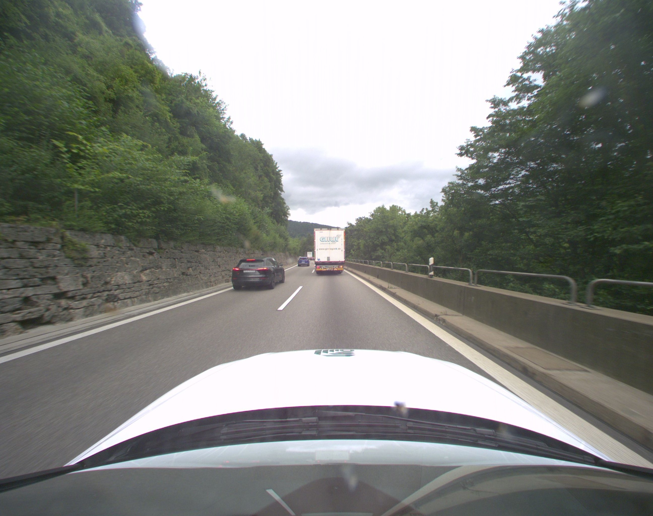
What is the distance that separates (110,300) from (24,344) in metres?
2.52

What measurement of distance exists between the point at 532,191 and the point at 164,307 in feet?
54.5

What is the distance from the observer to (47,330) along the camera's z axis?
5.16 metres

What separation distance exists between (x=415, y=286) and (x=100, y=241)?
1017 cm

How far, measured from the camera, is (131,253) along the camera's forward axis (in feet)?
26.4

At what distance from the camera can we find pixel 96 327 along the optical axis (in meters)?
5.52

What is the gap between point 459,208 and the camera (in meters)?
15.4

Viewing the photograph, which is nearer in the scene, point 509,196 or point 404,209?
point 509,196

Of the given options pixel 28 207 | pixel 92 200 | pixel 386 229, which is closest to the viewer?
pixel 28 207

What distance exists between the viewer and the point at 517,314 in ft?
13.8

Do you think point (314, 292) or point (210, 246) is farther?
point (210, 246)

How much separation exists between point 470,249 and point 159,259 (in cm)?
1593

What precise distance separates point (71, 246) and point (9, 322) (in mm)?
2223

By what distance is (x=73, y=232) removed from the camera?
6.43m

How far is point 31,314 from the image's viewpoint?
5.05 metres

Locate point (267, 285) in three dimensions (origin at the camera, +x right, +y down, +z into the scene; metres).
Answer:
(-2.84, 1.29, 11.02)

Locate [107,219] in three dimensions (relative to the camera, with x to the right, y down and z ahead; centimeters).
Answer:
(-690, -112, 754)

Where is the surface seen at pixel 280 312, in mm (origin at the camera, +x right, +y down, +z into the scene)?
(-1455, 1570, 7017)

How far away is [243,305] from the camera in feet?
26.2

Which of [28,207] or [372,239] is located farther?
[372,239]

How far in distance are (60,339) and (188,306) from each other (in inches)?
135

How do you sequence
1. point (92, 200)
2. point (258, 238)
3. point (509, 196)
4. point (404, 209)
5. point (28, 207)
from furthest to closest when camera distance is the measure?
point (404, 209) > point (258, 238) > point (509, 196) > point (92, 200) > point (28, 207)

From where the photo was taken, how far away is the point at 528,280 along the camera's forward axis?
12.6 meters
